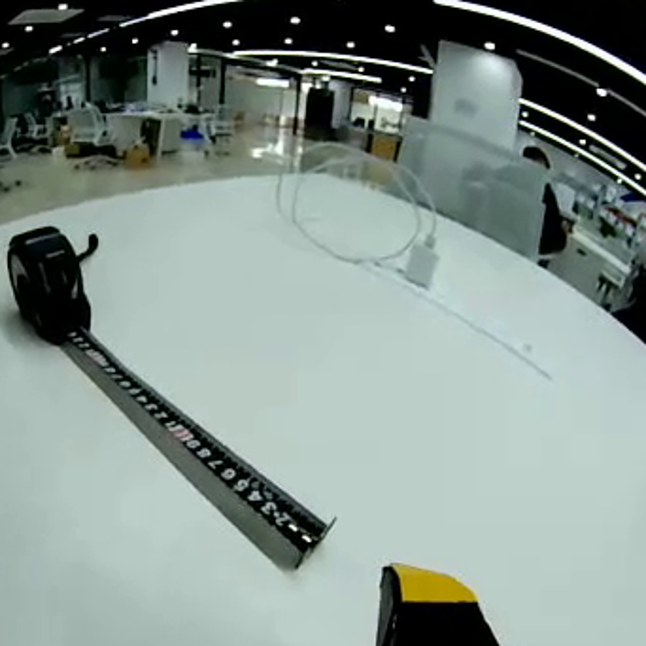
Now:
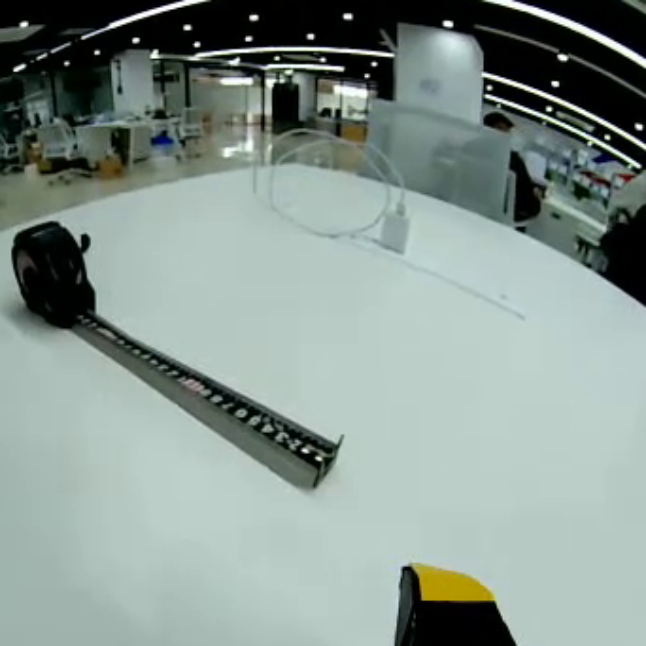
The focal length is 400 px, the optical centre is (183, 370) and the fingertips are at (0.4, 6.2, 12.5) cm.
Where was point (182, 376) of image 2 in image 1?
[170, 421]
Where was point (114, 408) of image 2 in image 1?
[96, 441]
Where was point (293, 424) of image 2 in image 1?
[284, 494]
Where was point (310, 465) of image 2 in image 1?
[295, 546]
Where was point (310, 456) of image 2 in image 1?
[297, 535]
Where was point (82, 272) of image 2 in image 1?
[78, 285]
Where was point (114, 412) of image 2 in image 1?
[93, 452]
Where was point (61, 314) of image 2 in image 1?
[51, 330]
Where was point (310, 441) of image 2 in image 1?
[299, 517]
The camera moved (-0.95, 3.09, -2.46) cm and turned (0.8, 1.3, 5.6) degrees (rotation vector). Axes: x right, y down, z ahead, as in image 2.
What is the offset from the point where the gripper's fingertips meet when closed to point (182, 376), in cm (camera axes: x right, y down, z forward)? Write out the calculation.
Same point in image 1: (170, 421)
Lens distortion: small
With the camera's turn undone = (170, 421) rotated by (-0.8, -1.3, -5.6) degrees = (166, 428)
Disparity in y = 428 - 376 = 52 px
Pixels from centre = 428 - 370 = 58 px
Depth = (focal length * move down - pixels from centre * move ahead) / disparity = (400 * 3.09 - 58 * (-2.46)) / 52 = (1236 - (-142.68)) / 52 = 1378.68 / 52 = 26.5 cm
Right of the camera = (x - centre x) * depth / focal length = (182 - 183) * 26.5 / 400 = -0.1 cm
Down from the camera = (y - centre y) * depth / focal length = (376 - 370) * 26.5 / 400 = 0.4 cm
Offset = (right, down, depth) - fingertips = (-0.1, 0.4, 26.5) - (0.4, 6.2, 12.5) = (-0.5, -5.8, 14.0) cm
Is that point where the fingertips would close? no
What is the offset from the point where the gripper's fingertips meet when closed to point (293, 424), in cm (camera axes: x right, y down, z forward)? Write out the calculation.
Same point in image 1: (284, 494)
Lens distortion: small
With the camera's turn undone = (284, 494) rotated by (-0.8, -1.3, -5.6) degrees = (287, 489)
Disparity in y = 489 - 424 = 65 px
Pixels from centre = 489 - 370 = 119 px
Depth = (focal length * move down - pixels from centre * move ahead) / disparity = (400 * 3.09 - 119 * (-2.46)) / 65 = (1236 - (-292.74)) / 65 = 1528.74 / 65 = 23.5 cm
Right of the camera: about 6.7 cm
Down from the camera: about 3.3 cm
Offset = (right, down, depth) - fingertips = (6.7, 3.3, 23.5) - (0.4, 6.2, 12.5) = (6.3, -2.9, 11.0) cm
Is that point where the fingertips would close? no
